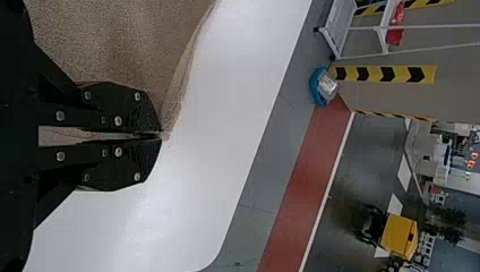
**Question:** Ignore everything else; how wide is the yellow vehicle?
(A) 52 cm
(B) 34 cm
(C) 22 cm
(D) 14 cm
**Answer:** A

